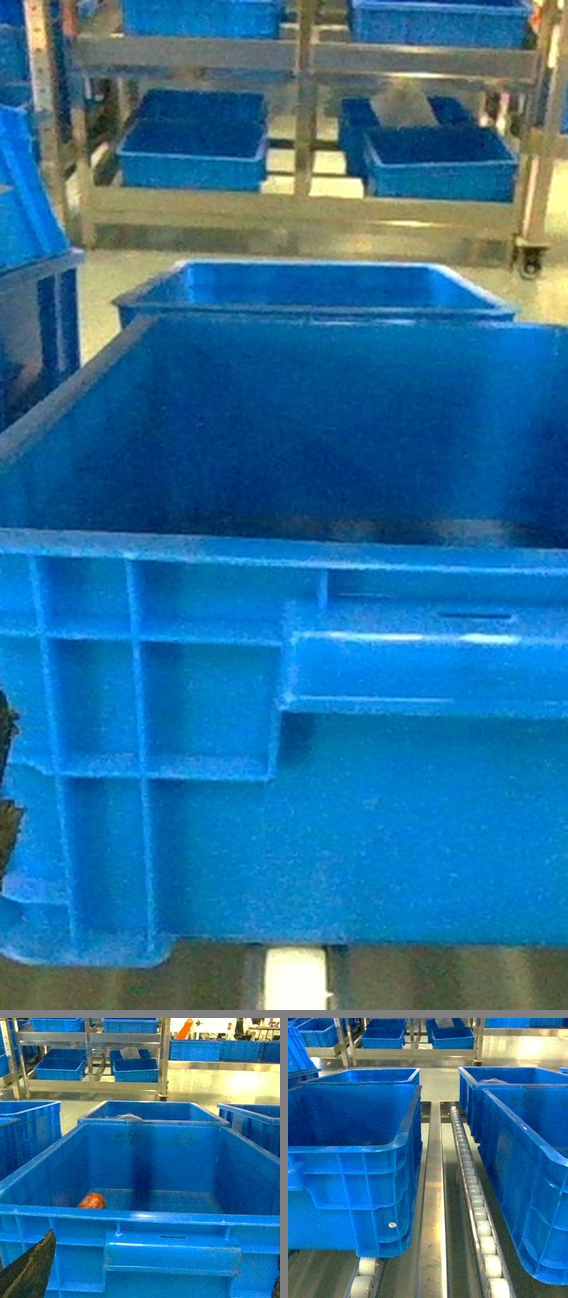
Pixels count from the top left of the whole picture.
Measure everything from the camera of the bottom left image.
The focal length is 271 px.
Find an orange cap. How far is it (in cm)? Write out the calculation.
Location: (90, 1200)
Edge pixels: (82, 1200), (104, 1201)
Apparent span = sqrt((104 - 82)^2 + (1201 - 1200)^2) = 22 px
True span: about 4.3 cm
Distance = focal length * true span / apparent span = 271 * 4.3 / 22 = 53.0 cm
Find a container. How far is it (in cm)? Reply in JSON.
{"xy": [174, 1253], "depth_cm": 20.1}
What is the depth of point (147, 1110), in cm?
102.6
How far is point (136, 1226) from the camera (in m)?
0.20
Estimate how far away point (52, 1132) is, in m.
0.94
